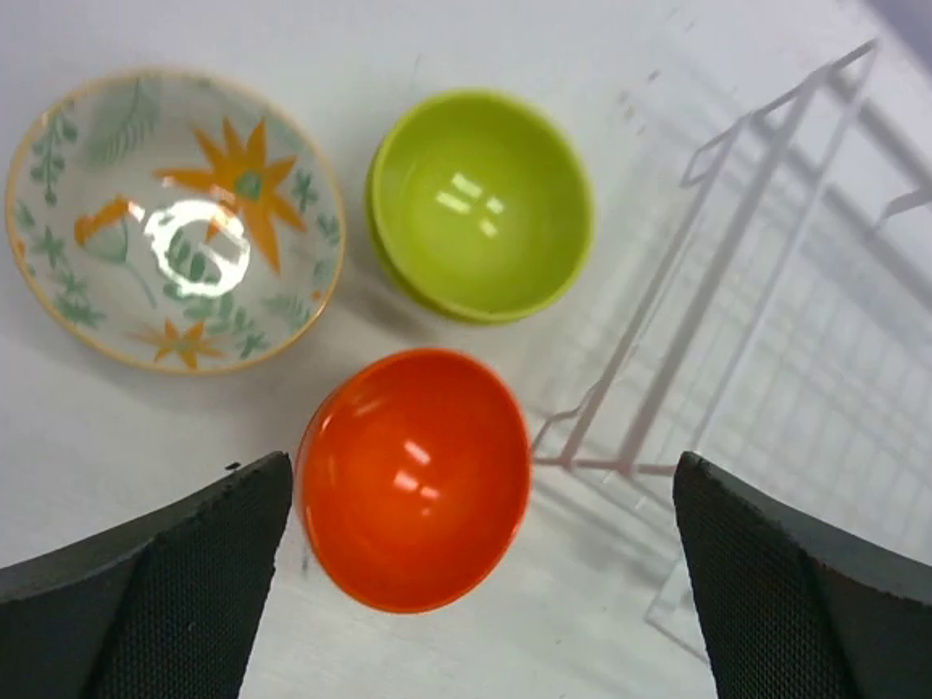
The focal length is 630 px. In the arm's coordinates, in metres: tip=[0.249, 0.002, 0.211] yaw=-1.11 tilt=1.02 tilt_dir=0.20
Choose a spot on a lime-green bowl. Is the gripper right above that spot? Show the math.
Lime-green bowl: at (479, 189)
Spot straight below the gripper: (348, 481)
Error right in the image ≈ 0.060 m
Error up in the image ≈ 0.152 m
Image right, in the arm's axes = (cos(yaw), sin(yaw)) = (cos(-1.11), sin(-1.11)) = (0.445, -0.896)
Image up, in the arm's axes = (-sin(yaw), cos(yaw)) = (0.896, 0.445)
Move = error right × image right + error up × image up = 0.060 × (0.445, -0.896) + 0.152 × (0.896, 0.445) = (0.163, 0.014) m
Goal = tip + move = (0.249, 0.002) + (0.163, 0.014) = (0.412, 0.016) m
Length of the move = √(0.163² + 0.014²) = 0.164 m
Lined up (within 0.02 m)? 0.164 ≥ 0.02, so no
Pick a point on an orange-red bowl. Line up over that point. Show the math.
Orange-red bowl: at (415, 454)
Spot straight below the gripper: (348, 481)
Error right in the image ≈ 0.032 m
Error up in the image ≈ 0.013 m
Image right, in the arm's axes = (cos(yaw), sin(yaw)) = (cos(-1.11), sin(-1.11)) = (0.445, -0.896)
Image up, in the arm's axes = (-sin(yaw), cos(yaw)) = (0.896, 0.445)
Move = error right × image right + error up × image up = 0.032 × (0.445, -0.896) + 0.013 × (0.896, 0.445) = (0.026, -0.023) m
Goal = tip + move = (0.249, 0.002) + (0.026, -0.023) = (0.275, -0.021) m
Length of the move = √(0.026² + (-0.023)²) = 0.035 m
Lined up already (within 0.02 m)? 0.035 ≥ 0.02, so no
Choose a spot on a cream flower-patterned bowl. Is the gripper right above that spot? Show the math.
Cream flower-patterned bowl: at (174, 221)
Spot straight below the gripper: (348, 481)
Error right in the image ≈ -0.082 m
Error up in the image ≈ 0.116 m
Image right, in the arm's axes = (cos(yaw), sin(yaw)) = (cos(-1.11), sin(-1.11)) = (0.445, -0.896)
Image up, in the arm's axes = (-sin(yaw), cos(yaw)) = (0.896, 0.445)
Move = error right × image right + error up × image up = -0.082 × (0.445, -0.896) + 0.116 × (0.896, 0.445) = (0.067, 0.125) m
Goal = tip + move = (0.249, 0.002) + (0.067, 0.125) = (0.316, 0.127) m
Length of the move = √(0.067² + 0.125²) = 0.142 m
Lined up (within 0.02 m)? 0.142 ≥ 0.02, so no
